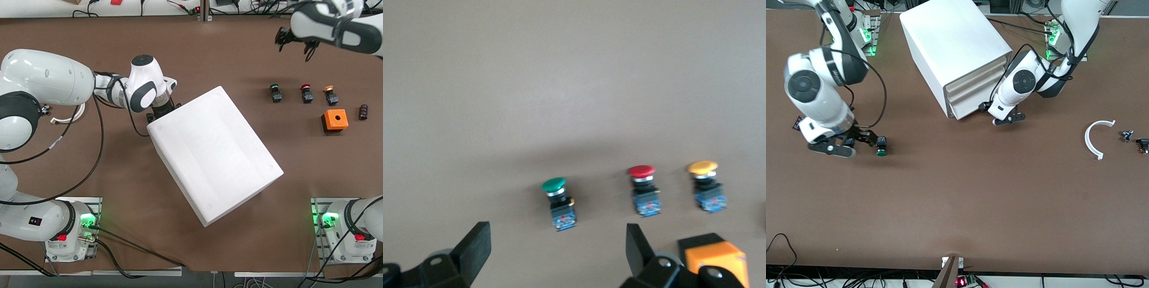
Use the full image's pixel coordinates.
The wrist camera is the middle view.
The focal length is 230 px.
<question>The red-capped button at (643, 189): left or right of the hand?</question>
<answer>My answer: right.</answer>
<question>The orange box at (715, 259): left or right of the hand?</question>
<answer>My answer: right.</answer>
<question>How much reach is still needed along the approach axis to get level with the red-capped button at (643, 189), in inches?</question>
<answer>Roughly 8.0 in ahead of the tips.</answer>
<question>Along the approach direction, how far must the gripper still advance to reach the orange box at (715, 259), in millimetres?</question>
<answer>It's 167 mm.</answer>
